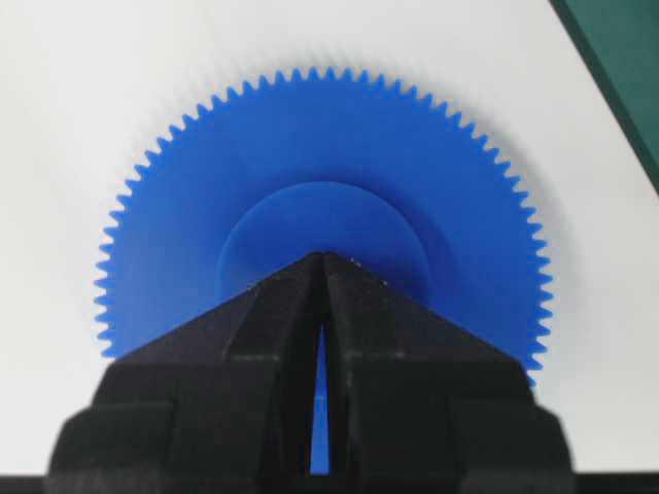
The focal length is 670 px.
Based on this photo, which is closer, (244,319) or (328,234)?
(244,319)

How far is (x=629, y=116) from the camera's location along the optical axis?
18.1 centimetres

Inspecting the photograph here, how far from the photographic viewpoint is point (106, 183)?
0.677ft

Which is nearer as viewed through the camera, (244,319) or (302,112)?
(244,319)

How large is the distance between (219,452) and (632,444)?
0.168 meters

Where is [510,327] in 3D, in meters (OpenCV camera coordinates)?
(0.048, 0.019, 0.175)

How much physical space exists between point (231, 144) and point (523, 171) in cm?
8.7

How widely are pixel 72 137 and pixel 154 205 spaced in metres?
0.051

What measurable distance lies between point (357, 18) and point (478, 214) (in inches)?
2.93

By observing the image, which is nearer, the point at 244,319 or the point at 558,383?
the point at 244,319

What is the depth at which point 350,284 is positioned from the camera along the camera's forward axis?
4.90 inches

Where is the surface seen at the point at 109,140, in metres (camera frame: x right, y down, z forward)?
(-0.067, -0.036, 0.207)

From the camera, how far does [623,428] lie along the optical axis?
0.641ft

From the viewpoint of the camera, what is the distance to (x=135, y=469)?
0.207 feet

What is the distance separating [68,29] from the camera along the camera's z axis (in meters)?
0.209

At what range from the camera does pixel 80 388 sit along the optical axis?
0.672 ft

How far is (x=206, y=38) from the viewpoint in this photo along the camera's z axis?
20.6 cm

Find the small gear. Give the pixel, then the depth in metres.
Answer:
(310,128), 0.174 metres
